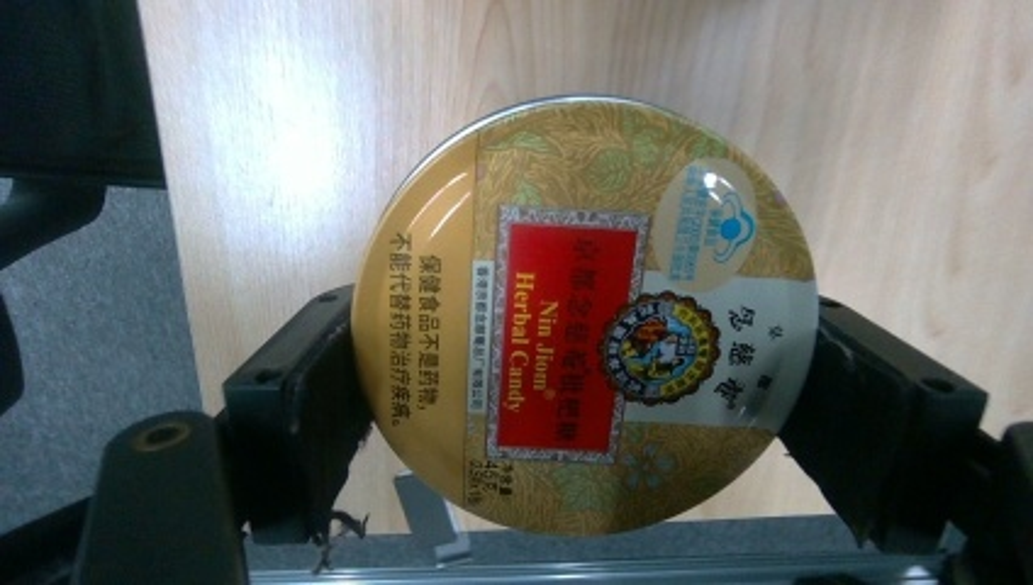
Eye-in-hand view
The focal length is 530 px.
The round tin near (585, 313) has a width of 6.5 cm.
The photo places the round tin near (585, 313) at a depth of 7.3 cm.
